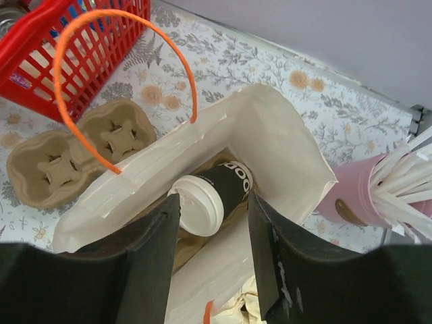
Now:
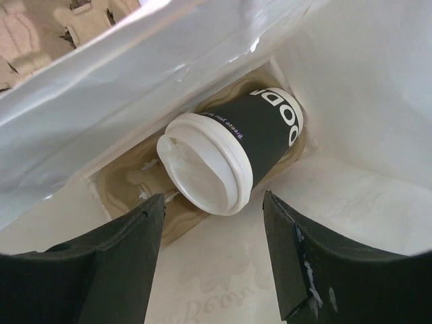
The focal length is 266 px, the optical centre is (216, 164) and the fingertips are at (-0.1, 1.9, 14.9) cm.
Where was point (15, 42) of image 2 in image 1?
[83, 153]
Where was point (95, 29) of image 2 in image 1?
[125, 141]
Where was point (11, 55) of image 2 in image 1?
[81, 160]
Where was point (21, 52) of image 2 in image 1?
[86, 158]
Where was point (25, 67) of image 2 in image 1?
[86, 166]
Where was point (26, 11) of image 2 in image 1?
[89, 136]
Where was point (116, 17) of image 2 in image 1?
[139, 134]
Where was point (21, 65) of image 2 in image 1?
[84, 165]
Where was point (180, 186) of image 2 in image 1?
[182, 223]
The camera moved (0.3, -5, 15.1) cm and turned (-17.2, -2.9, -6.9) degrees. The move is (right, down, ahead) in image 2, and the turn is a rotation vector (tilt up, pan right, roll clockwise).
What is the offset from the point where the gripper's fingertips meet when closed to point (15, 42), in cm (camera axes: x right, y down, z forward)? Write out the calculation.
Same point in image 1: (83, 153)
Lens distortion: small
Without the rotation = (83, 153) rotated by (17.2, 2.9, 6.9) degrees = (98, 55)
Shift in x = 98 − 15 = 83 px
Pixels from centre = 98 − 216 = -118 px
Depth = (focal length × move right − pixels from centre × move ahead) / shift = (266 × 0.3 − (-118) × 15.1) / 83 = (79.8 − (-1781.8)) / 83 = 1861.6 / 83 = 22.4 cm
Right of the camera ≈ -17.1 cm
Down from the camera ≈ -10.5 cm
Offset = (right, down, depth) − fingertips = (-17.1, -10.5, 22.4) − (-0.1, 1.9, 14.9) = (-17.0, -12.4, 7.5) cm
If I closed now, would that point be between the fingertips? no
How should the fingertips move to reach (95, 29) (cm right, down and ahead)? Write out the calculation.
Same point in image 1: (125, 141)
Lens distortion: small
Without the rotation = (125, 141) rotated by (17.2, 2.9, 6.9) degrees = (142, 46)
Shift in x = 142 − 95 = 47 px
Pixels from centre = 142 − 216 = -74 px
Depth = (focal length × move right − pixels from centre × move ahead) / shift = (266 × 0.3 − (-74) × 15.1) / 47 = (79.8 − (-1117.4)) / 47 = 1197.2 / 47 = 25.5 cm
Right of the camera ≈ -11.7 cm
Down from the camera ≈ -13.2 cm
Offset = (right, down, depth) − fingertips = (-11.7, -13.2, 25.5) − (-0.1, 1.9, 14.9) = (-11.6, -15.1, 10.6) cm
If I closed now, would that point be between the fingertips? no
